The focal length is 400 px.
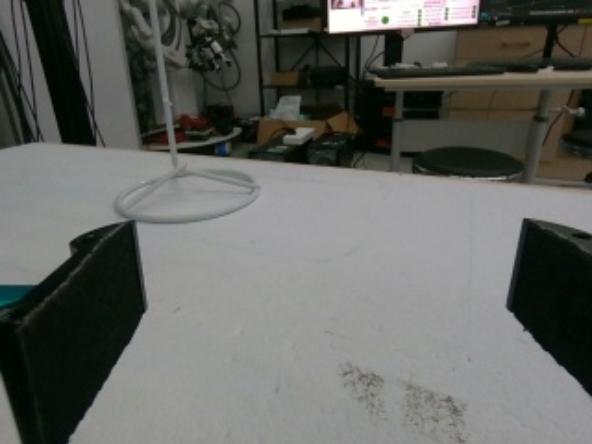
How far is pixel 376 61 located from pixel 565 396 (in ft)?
10.125

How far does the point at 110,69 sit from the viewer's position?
2145mm

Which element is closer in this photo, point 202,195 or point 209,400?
point 209,400

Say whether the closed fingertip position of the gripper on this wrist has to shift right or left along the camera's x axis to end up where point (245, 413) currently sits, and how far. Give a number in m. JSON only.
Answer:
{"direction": "left", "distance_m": 0.025}

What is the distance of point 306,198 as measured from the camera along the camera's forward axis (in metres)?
0.371

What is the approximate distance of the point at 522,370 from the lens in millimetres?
175

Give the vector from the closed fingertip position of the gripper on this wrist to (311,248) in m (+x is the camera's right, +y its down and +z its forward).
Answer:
(0.006, 0.012, 0.168)

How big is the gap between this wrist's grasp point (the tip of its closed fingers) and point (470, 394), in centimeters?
10.4

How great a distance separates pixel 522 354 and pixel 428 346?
41 mm

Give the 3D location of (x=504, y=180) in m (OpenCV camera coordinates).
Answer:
(0.562, -0.113, 1.102)

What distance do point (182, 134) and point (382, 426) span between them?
8.686ft

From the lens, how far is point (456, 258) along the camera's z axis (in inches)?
10.35

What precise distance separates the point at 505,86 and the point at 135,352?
1.398 metres

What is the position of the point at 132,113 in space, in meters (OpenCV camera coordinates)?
(-0.961, -0.635, 2.320)

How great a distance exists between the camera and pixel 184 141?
8.164 ft

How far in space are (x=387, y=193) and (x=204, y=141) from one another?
2.226m

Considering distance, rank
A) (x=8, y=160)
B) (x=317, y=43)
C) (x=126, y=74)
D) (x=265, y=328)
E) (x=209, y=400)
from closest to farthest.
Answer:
(x=209, y=400)
(x=265, y=328)
(x=8, y=160)
(x=126, y=74)
(x=317, y=43)

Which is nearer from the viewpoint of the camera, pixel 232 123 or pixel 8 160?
pixel 8 160

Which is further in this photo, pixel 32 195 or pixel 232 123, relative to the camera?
pixel 232 123

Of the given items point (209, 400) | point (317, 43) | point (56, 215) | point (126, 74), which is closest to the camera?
point (209, 400)

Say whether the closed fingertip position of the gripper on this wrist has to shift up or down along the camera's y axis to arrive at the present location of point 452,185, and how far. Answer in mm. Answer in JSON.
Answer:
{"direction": "up", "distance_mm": 41}

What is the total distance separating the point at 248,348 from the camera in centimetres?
19.1

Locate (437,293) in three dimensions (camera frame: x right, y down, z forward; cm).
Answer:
(7.9, 4.0, 22.8)

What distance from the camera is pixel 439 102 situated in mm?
2167

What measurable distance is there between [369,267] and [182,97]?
2849mm

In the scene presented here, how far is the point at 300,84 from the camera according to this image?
2947mm

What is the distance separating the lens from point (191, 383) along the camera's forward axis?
0.172 m
